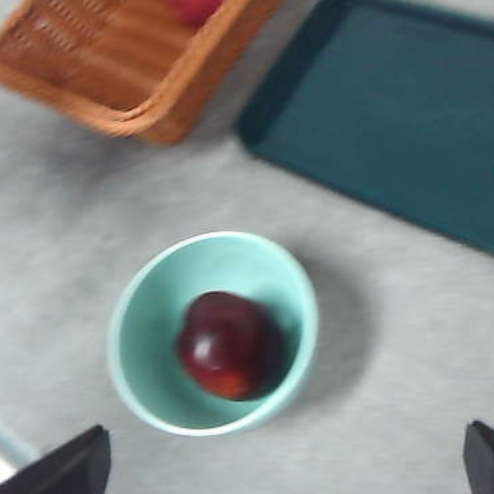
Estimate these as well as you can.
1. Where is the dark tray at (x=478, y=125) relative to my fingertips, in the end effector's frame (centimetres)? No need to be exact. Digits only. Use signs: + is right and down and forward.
(12, -3, 31)
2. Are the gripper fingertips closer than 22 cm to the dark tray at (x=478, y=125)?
No
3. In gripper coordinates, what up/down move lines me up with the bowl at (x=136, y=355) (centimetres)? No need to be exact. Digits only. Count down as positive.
9
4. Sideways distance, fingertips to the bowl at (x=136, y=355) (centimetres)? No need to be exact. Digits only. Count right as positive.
-9
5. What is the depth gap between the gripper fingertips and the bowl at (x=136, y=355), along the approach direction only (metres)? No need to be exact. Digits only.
0.21
